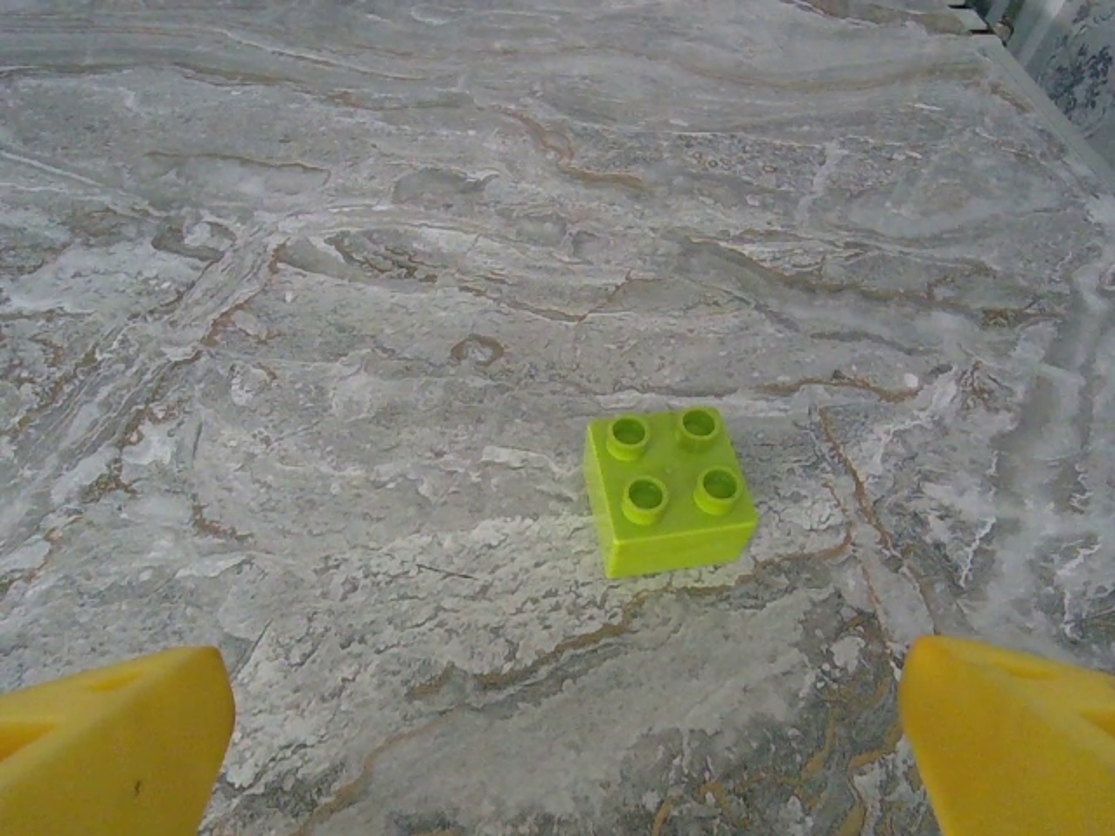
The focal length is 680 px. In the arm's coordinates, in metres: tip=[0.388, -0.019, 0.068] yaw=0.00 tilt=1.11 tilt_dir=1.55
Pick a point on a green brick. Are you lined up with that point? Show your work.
Green brick: pixel (664, 478)
Spot straight below the gripper: (557, 760)
Error right in the picture ≈ 0.023 m
Error up in the picture ≈ 0.053 m
Picture right, in the arm's axes = (cos(yaw), sin(yaw)) = (cos(0.00), sin(0.00)) = (1.000, 0.000)
Picture up, in the arm's axes = (-sin(yaw), cos(yaw)) = (0.000, 1.000)
Move = error right · picture right + error up · picture up = 0.023 · (1.000, 0.000) + 0.053 · (0.000, 1.000) = (0.023, 0.053) m
Target = tip + move = (0.388, -0.019) + (0.023, 0.053) = (0.411, 0.034) m
Length of the move = √(0.023² + 0.053²) = 0.058 m
Lined up (within 0.02 m)? 0.058 ≥ 0.02, so no
